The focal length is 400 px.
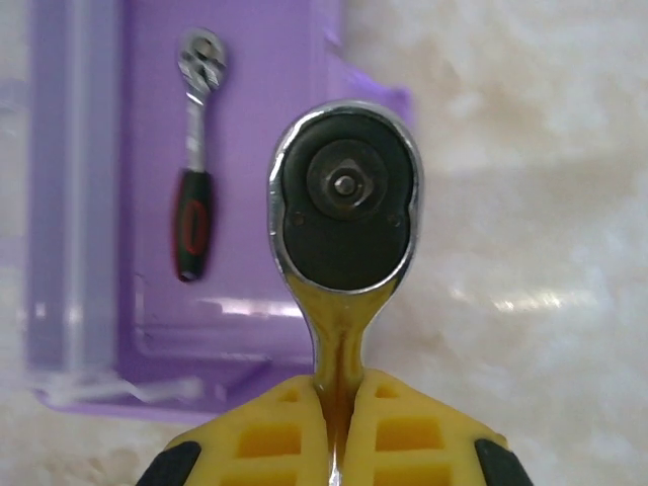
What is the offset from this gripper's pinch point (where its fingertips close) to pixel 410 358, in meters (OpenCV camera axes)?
(0.046, 0.026, 0.124)

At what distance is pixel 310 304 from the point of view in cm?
7.1

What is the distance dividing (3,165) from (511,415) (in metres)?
0.371

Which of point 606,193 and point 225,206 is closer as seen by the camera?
point 606,193

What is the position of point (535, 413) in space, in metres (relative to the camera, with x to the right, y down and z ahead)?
(0.108, 0.085, 0.201)

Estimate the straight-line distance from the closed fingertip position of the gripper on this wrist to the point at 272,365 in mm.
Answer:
145

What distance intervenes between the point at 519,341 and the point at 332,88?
0.172 metres

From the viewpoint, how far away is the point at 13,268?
0.924 feet

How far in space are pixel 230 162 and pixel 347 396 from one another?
0.194 m

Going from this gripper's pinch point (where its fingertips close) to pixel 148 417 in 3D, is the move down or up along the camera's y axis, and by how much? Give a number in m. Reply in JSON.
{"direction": "down", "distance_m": 0.039}

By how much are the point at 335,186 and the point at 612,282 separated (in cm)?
19.4

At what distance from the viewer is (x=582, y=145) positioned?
0.660 feet

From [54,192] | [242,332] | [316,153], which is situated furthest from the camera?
[242,332]

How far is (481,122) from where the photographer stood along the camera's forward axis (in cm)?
21.3

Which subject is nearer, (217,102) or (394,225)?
(394,225)

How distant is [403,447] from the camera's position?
0.070 metres

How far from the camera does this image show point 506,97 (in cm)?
21.0

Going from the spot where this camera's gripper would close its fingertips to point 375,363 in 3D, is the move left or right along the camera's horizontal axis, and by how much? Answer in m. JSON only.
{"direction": "right", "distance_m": 0.028}

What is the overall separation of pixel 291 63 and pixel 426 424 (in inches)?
8.83

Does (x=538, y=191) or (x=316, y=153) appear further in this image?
(x=538, y=191)

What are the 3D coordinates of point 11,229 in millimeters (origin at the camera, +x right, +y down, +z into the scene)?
(-225, -13, 283)

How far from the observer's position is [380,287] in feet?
0.231

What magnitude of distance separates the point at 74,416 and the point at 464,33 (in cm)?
34.1

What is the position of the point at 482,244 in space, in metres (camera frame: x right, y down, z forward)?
(0.084, -0.002, 0.211)

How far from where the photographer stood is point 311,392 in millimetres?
81

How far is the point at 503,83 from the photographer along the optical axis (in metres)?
0.211

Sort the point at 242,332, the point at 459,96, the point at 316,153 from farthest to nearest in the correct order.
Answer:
1. the point at 242,332
2. the point at 459,96
3. the point at 316,153
